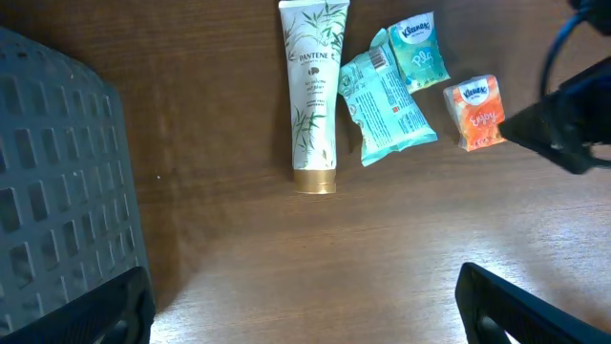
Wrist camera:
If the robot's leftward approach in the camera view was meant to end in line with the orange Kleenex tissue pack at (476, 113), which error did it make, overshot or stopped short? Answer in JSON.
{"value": "overshot"}
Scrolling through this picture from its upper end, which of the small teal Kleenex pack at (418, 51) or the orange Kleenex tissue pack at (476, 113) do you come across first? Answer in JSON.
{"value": "the small teal Kleenex pack"}
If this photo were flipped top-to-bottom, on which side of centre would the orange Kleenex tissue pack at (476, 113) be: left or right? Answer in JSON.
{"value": "right"}
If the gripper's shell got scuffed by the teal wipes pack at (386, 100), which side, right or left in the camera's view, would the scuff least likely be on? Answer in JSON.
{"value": "left"}
